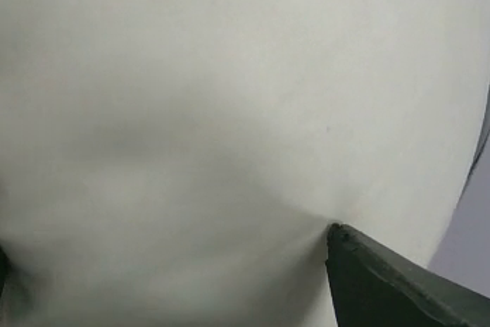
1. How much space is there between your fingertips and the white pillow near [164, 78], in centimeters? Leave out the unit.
5
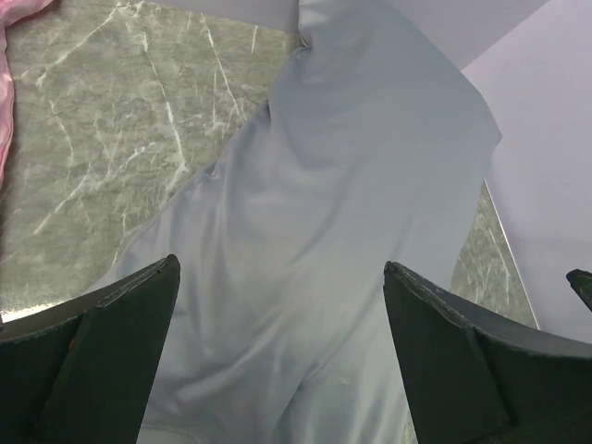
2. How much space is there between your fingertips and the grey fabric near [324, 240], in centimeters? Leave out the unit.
16
